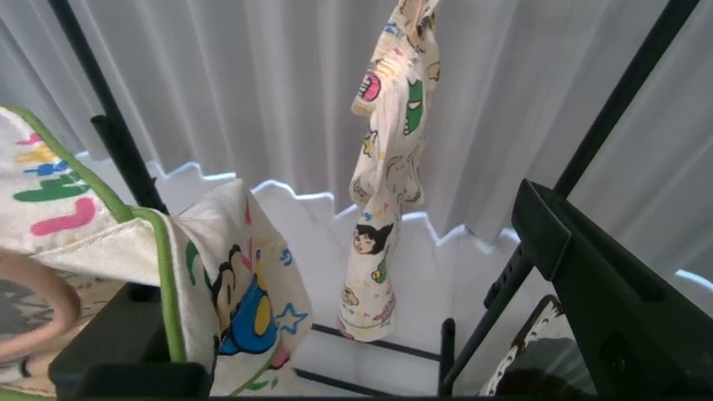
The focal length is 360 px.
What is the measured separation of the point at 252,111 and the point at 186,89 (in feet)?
0.812

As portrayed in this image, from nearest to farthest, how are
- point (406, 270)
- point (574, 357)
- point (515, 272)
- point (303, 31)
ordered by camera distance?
point (515, 272), point (574, 357), point (303, 31), point (406, 270)

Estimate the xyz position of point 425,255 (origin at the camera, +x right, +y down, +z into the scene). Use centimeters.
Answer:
(27.4, 21.0, 135.0)

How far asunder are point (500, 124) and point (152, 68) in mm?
1182

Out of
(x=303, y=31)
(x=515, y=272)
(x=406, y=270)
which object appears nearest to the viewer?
(x=515, y=272)

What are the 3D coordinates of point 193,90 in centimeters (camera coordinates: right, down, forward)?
(-57.5, -39.5, 129.8)

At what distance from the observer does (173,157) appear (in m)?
1.565

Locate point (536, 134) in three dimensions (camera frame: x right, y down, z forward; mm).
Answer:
(535, -190, 1036)

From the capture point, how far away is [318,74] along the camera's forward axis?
114.2 cm

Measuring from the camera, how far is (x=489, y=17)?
885mm

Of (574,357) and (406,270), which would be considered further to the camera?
(406,270)

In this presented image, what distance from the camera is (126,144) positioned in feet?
2.081

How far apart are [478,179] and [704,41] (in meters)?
0.633

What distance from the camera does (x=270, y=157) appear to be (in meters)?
1.468

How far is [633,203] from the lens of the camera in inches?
44.63

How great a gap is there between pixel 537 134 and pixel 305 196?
906 millimetres

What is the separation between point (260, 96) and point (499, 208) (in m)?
0.936

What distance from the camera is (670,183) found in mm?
1056

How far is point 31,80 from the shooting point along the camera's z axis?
4.550 feet

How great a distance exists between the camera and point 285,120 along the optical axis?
4.270 feet

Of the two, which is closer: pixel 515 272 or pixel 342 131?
pixel 515 272

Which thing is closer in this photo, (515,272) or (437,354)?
(515,272)

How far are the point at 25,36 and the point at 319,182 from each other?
3.740ft
